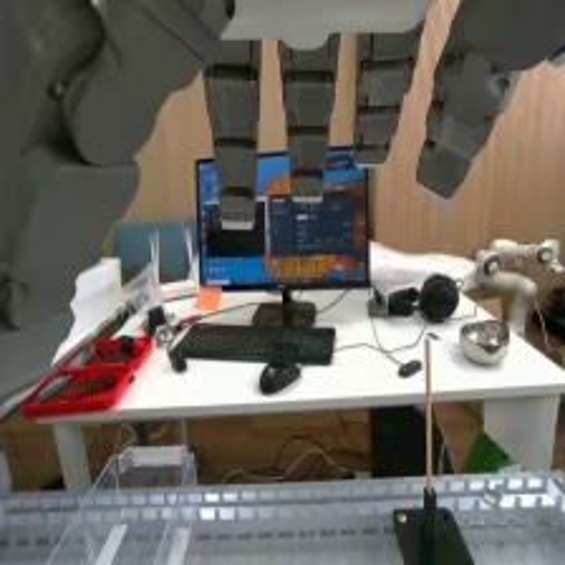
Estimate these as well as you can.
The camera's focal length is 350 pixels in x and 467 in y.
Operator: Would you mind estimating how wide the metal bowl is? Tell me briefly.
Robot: Looks like 10.7 centimetres.
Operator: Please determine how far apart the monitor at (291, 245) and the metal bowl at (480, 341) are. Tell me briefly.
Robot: It comes to 55.4 centimetres.
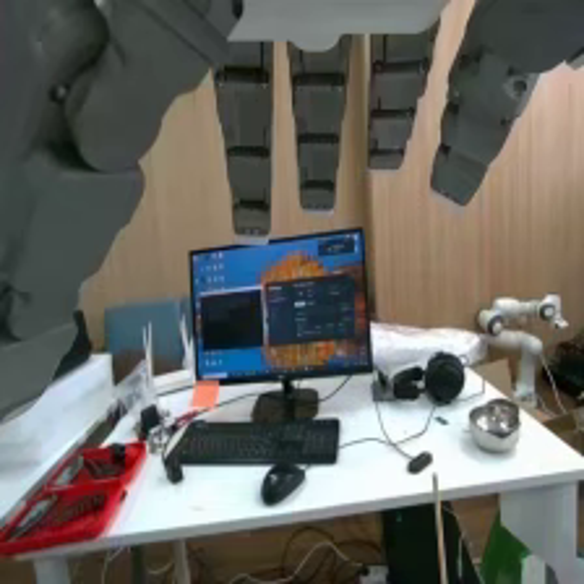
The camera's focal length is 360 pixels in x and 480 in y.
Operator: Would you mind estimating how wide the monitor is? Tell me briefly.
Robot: Looks like 53.4 centimetres.
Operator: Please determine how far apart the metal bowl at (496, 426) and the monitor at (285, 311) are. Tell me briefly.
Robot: It comes to 59.2 centimetres.
